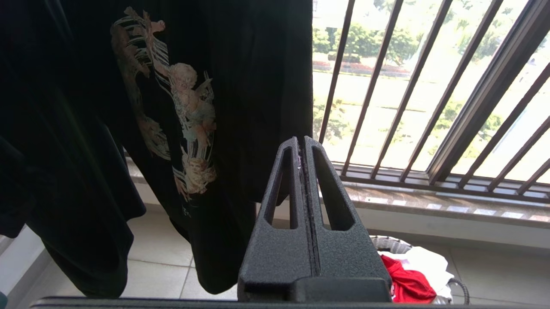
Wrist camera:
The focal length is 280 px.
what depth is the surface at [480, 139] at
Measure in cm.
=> 109.0
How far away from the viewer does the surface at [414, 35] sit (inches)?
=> 32.9
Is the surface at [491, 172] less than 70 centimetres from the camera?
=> no
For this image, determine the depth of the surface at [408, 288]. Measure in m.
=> 0.817
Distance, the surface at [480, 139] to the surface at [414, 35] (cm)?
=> 55.4
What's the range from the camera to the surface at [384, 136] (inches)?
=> 43.9
